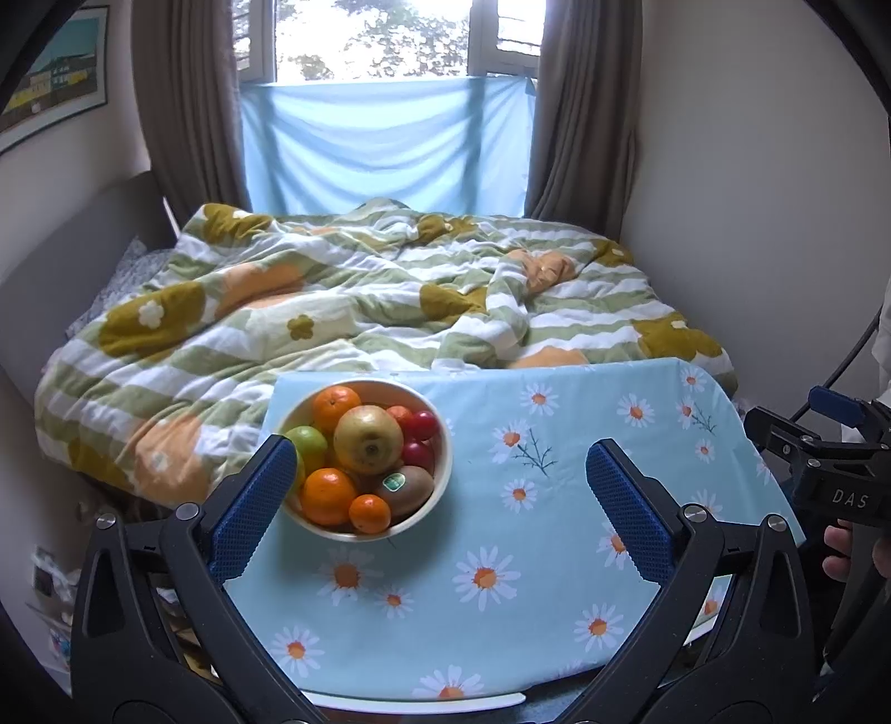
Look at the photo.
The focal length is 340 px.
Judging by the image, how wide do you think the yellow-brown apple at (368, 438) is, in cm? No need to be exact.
7 cm.
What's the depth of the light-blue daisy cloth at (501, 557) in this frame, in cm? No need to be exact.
29 cm.
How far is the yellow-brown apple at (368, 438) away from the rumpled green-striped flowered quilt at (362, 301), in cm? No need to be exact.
56 cm.
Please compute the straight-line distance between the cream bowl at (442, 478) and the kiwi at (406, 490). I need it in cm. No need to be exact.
4 cm.
